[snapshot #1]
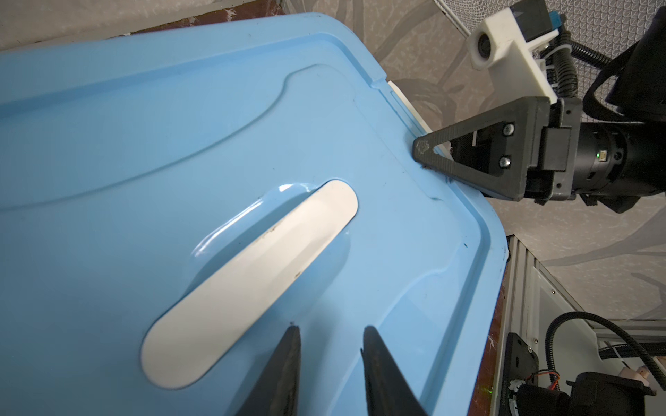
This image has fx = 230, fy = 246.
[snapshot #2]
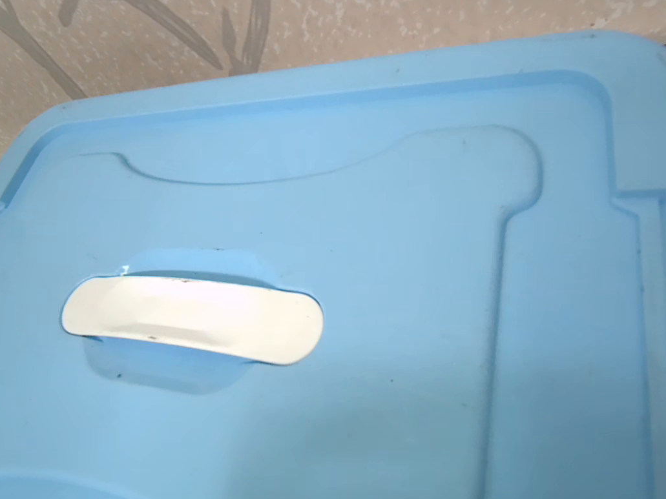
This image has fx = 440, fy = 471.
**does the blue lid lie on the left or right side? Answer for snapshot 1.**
left

